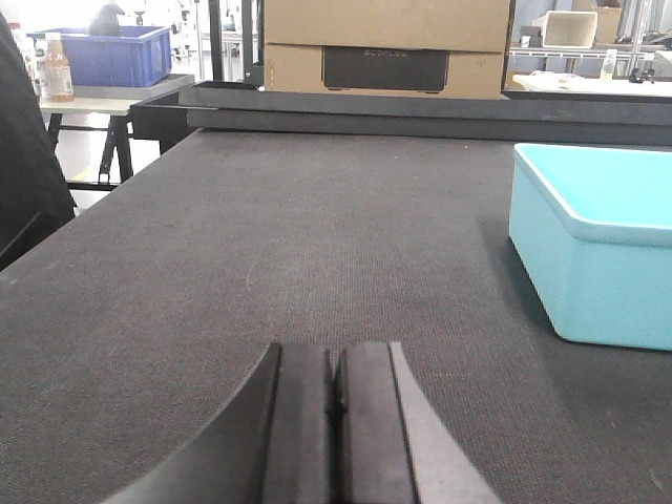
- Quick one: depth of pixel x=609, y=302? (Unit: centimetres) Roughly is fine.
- 36 centimetres.
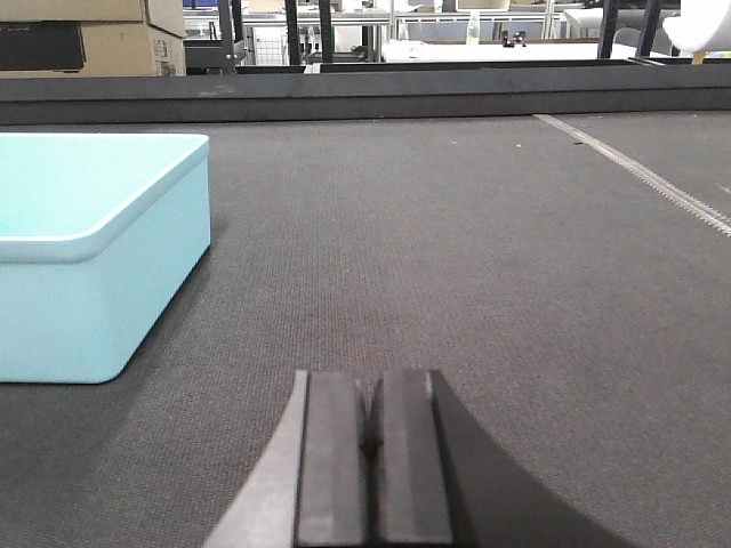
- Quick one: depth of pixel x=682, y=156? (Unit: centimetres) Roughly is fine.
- 75 centimetres.
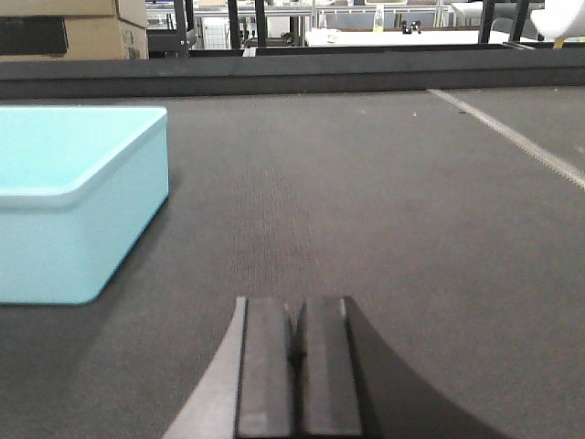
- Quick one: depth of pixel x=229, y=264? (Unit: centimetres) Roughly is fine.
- 39 centimetres.
